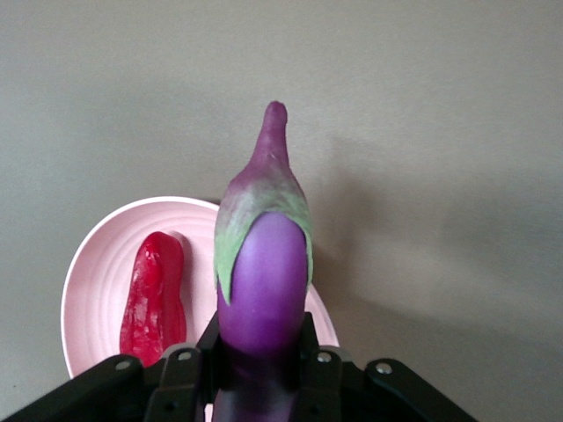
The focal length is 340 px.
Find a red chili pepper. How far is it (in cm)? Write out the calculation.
Pixel: (155, 298)
Edge pixels: (129, 294), (182, 305)
Size in the image = sqrt((182 - 129)**2 + (305 - 294)**2) = 54 px
Actual size ~ 3.2 cm
Distance from the camera = focal length * actual size / size in the image = 340 * 3.2 / 54 = 20.1 cm
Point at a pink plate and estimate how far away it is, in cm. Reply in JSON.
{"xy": [91, 289], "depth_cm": 23.6}
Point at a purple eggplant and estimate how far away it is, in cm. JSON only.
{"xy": [263, 287], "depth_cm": 10.8}
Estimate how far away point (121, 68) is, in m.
0.229
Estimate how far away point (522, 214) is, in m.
0.161
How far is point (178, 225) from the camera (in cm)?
21.6
